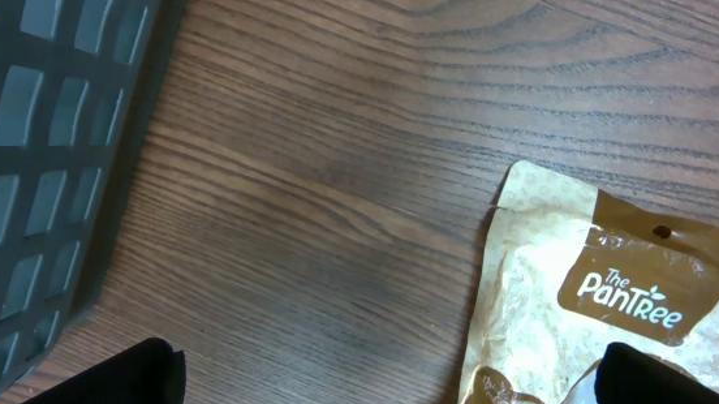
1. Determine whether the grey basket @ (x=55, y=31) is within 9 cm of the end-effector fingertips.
No.
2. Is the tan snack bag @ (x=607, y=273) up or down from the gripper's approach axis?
Down.
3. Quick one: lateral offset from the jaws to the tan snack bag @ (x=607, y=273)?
Right 11.1 cm.
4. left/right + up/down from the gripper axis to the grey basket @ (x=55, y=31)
Left 10.8 cm, up 6.6 cm.
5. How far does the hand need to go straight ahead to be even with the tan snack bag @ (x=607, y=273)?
~10.1 cm.
